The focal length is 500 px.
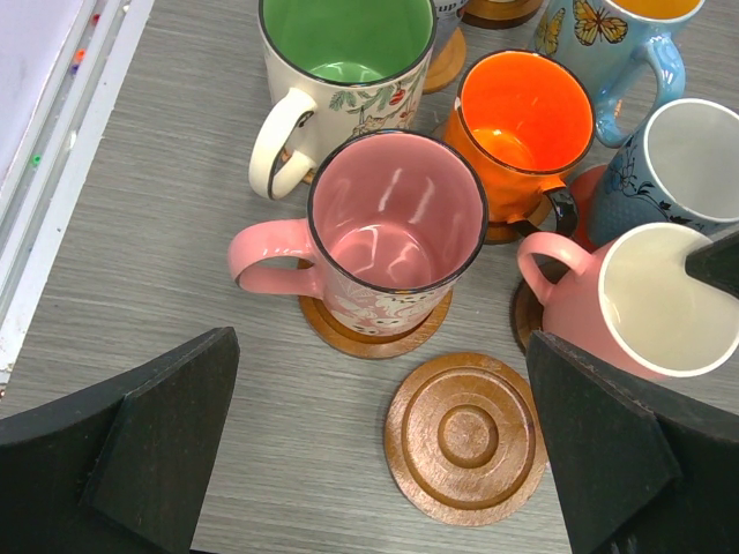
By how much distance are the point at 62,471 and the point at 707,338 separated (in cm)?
29.1

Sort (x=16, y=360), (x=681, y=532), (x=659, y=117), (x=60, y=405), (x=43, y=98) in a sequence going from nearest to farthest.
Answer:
(x=681, y=532), (x=60, y=405), (x=659, y=117), (x=16, y=360), (x=43, y=98)

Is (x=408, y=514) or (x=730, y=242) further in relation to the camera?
(x=408, y=514)

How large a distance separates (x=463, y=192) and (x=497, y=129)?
137 millimetres

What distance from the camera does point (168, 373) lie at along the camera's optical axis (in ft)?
0.351

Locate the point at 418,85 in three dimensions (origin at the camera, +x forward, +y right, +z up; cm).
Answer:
(29.8, 3.0, 11.5)

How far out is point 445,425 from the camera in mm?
325

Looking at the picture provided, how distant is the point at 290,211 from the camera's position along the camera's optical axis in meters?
0.368

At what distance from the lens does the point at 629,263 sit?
0.939 ft

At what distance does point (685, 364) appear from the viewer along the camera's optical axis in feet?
0.824

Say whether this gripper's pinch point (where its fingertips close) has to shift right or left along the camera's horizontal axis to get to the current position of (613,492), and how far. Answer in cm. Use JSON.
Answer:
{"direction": "right", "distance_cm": 4.3}

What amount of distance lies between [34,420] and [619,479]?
10.2 cm

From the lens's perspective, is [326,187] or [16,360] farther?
[16,360]

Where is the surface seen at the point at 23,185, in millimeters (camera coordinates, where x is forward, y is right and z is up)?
(395, -268, 71)

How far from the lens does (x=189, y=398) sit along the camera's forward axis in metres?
0.116

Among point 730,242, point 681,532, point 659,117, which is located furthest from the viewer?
point 659,117

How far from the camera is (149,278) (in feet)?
1.139

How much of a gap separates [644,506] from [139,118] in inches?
15.92

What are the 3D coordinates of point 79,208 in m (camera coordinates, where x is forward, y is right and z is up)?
(0.358, -0.204, 0.049)

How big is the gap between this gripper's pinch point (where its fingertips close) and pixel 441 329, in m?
0.208

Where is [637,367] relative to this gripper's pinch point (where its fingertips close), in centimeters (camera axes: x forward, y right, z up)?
(9.4, 13.2, -2.7)

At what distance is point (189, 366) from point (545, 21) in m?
0.355

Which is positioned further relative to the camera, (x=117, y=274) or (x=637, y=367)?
(x=117, y=274)

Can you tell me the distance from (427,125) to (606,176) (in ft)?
0.467

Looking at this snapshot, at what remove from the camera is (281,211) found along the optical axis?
14.47 inches

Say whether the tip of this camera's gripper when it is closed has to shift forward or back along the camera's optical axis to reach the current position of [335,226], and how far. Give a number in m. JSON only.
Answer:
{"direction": "forward", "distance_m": 0.144}

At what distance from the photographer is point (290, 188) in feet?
1.115
